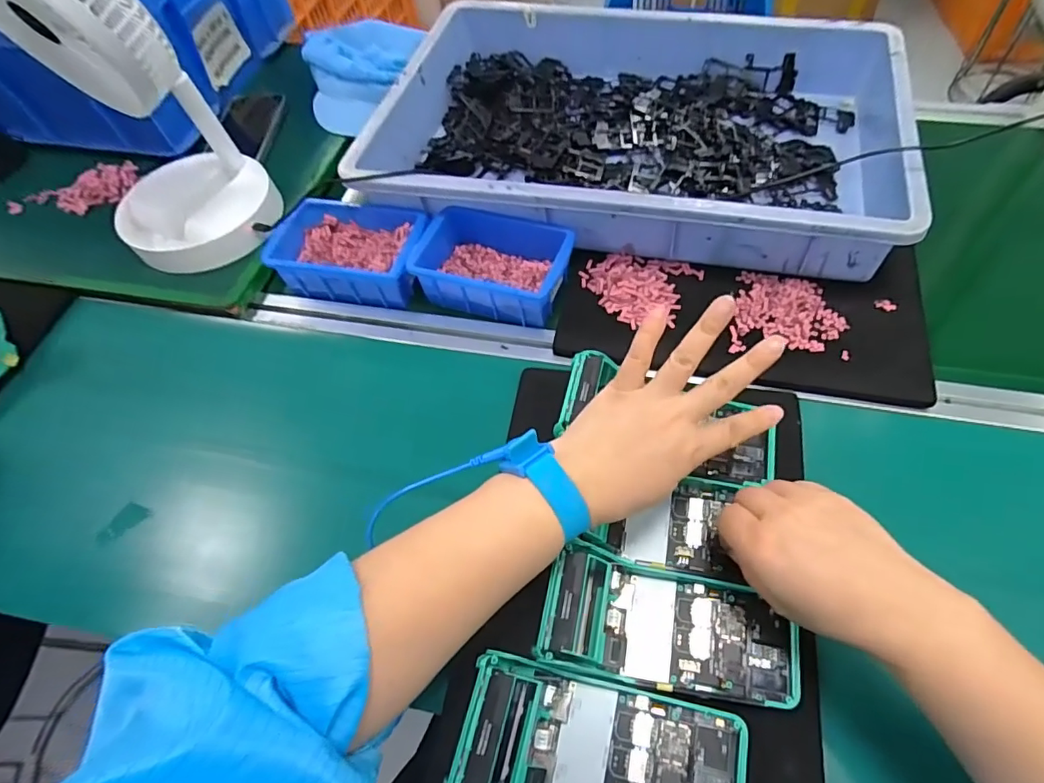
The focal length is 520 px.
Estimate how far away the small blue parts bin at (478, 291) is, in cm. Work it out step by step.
Edges: (416, 246), (563, 280)
True size ≈ 15.4 cm
Size in the image = √((563 - 416)² + (280 - 246)²) = 151 px
Distance from the camera = focal length · true size / size in the image = 520 · 15.4 / 151 = 53.0 cm
